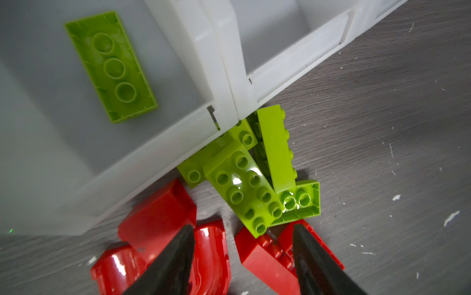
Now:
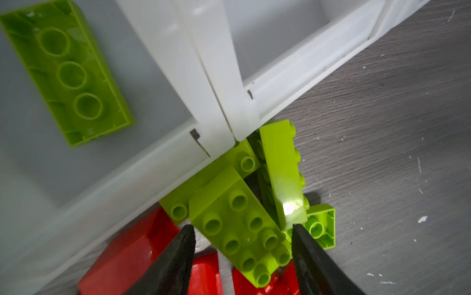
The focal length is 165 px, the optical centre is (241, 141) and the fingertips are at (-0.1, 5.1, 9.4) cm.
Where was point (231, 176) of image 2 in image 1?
[235, 145]
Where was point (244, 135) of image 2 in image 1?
[245, 114]
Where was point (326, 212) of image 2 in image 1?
[312, 185]
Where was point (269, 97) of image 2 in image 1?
[264, 85]
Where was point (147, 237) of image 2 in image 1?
[172, 192]
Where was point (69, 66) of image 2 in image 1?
[112, 62]
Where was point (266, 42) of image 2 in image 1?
[262, 46]
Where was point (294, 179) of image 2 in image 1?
[285, 152]
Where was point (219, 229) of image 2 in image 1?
[227, 182]
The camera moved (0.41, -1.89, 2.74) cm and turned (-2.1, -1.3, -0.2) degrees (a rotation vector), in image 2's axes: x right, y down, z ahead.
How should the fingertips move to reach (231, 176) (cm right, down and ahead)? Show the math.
Same point in image 1: (235, 145)
Lens distortion: small
Without the rotation = (235, 145) rotated by (2.1, 1.3, 0.2) degrees = (239, 139)
Parallax in y = 139 - 176 = -37 px
Pixels from centre = 139 - 141 = -2 px
Depth = (focal length · move down - pixels from centre · move ahead) / parallax = (165 · (-1.89) - (-2) · 2.74) / (-37) = (-311.85 - (-5.48)) / (-37) = -306.37 / (-37) = 8.3 cm
Right of the camera = (x - centre x) · depth / focal length = (231 - 241) · 8.3 / 165 = -0.5 cm
Down from the camera = (y - centre y) · depth / focal length = (176 - 141) · 8.3 / 165 = 1.8 cm
Offset = (right, down, depth) - fingertips = (-0.5, 1.8, 8.3) - (-0.1, 5.1, 9.4) = (-0.4, -3.3, -1.1) cm
Between the fingers? no
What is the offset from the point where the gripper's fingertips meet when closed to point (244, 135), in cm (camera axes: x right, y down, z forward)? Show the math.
Same point in image 1: (245, 114)
Lens distortion: small
Without the rotation = (245, 114) rotated by (2.1, 1.3, 0.2) degrees = (249, 108)
Parallax in y = 108 - 135 = -27 px
Pixels from centre = 108 - 141 = -33 px
Depth = (focal length · move down - pixels from centre · move ahead) / parallax = (165 · (-1.89) - (-33) · 2.74) / (-27) = (-311.85 - (-90.42)) / (-27) = -221.43 / (-27) = 8.2 cm
Right of the camera = (x - centre x) · depth / focal length = (244 - 241) · 8.2 / 165 = 0.1 cm
Down from the camera = (y - centre y) · depth / focal length = (135 - 141) · 8.2 / 165 = -0.3 cm
Offset = (right, down, depth) - fingertips = (0.1, -0.3, 8.2) - (-0.1, 5.1, 9.4) = (0.2, -5.4, -1.2) cm
Between the fingers? no
